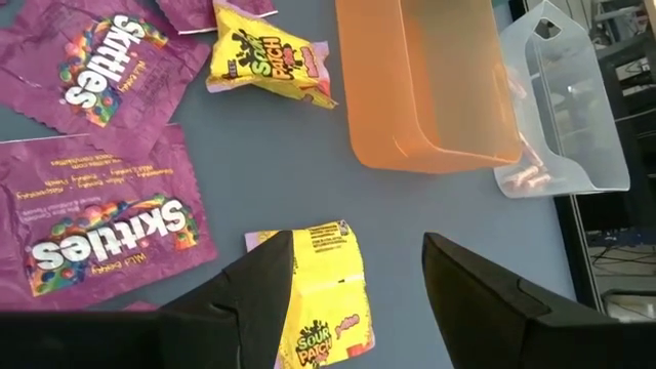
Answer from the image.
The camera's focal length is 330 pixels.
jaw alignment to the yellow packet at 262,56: Left by 4.8 cm, up by 5.8 cm.
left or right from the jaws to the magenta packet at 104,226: Left.
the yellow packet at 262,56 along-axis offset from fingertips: 10.3 cm.
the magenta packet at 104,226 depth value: 14.4 cm.
